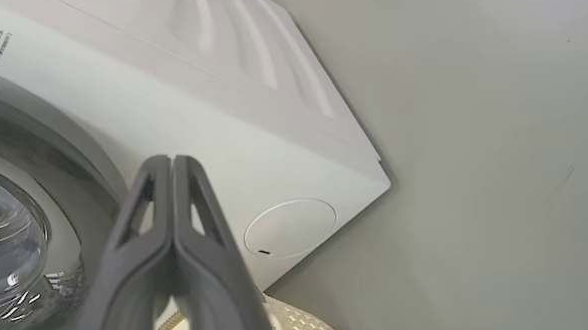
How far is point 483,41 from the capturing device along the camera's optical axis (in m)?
0.570

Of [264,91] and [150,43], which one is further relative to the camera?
[264,91]

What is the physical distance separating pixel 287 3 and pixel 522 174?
20.26 inches

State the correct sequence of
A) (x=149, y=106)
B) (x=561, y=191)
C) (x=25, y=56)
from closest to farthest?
(x=25, y=56) → (x=149, y=106) → (x=561, y=191)

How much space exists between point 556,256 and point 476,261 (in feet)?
0.217

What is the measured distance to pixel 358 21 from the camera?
2.377 ft

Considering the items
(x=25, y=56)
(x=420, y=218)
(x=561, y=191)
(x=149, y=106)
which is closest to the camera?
(x=25, y=56)

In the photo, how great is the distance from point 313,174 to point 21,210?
0.295 metres

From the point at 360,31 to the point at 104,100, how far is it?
1.433 feet

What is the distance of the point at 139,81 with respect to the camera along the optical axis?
37.7 cm

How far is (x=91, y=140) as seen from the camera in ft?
1.272

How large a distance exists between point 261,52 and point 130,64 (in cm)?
23.9

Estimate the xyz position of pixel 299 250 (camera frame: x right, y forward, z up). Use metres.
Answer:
(0.003, 0.610, -0.097)

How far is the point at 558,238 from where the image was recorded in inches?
18.40

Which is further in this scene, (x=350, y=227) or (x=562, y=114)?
(x=350, y=227)

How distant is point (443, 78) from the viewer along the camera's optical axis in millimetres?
595

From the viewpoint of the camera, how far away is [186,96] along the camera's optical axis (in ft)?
1.322

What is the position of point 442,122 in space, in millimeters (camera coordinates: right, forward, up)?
(152, 580, 48)

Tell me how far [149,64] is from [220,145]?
107 mm

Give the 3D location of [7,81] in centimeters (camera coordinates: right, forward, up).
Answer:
(-22.1, 33.9, 6.2)

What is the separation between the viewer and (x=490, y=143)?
20.97 inches

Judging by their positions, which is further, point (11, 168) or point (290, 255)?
point (290, 255)

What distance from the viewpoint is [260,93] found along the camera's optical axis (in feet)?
1.626
